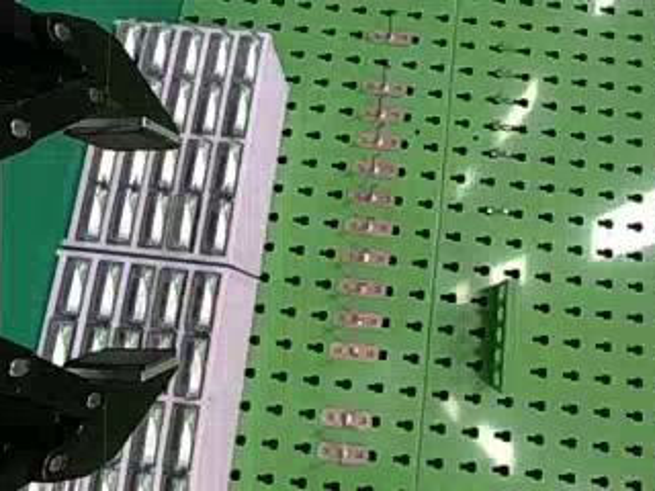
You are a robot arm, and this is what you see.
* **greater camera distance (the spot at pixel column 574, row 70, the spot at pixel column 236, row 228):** the spot at pixel column 574, row 70
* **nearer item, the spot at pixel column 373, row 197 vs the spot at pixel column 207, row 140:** the spot at pixel column 207, row 140
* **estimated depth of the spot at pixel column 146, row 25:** 645 mm
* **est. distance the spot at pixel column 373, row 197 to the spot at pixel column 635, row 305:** 454 mm
